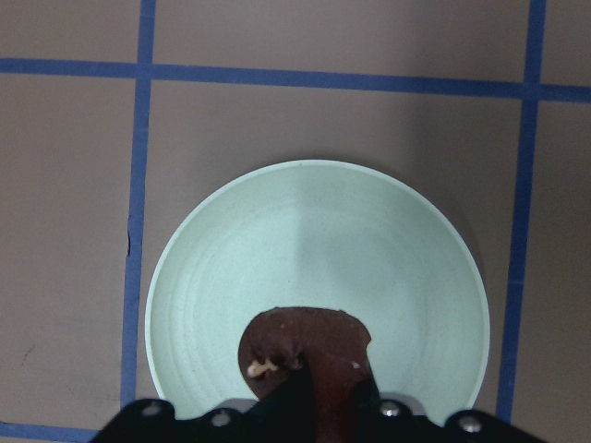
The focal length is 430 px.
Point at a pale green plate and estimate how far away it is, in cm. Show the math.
Location: (307, 233)
Edges: (150, 287), (484, 293)
Size in the image = √((484 − 150)² + (293 − 287)²) = 334 px
Physical size ≈ 19.1 cm
Depth = focal length × physical size ÷ size in the image = 430 × 19.1 ÷ 334 = 24.6 cm
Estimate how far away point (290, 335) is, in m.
0.145
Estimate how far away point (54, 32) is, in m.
0.272
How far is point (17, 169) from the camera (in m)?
0.278
